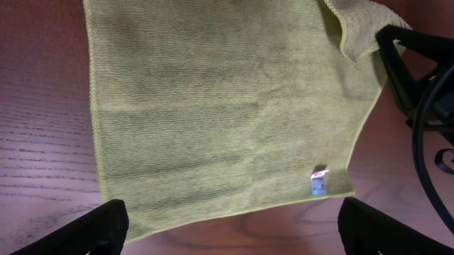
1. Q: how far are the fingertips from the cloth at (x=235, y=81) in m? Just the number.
0.156
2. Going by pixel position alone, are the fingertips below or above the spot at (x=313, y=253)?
above
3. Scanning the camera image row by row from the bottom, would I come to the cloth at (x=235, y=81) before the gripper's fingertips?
no
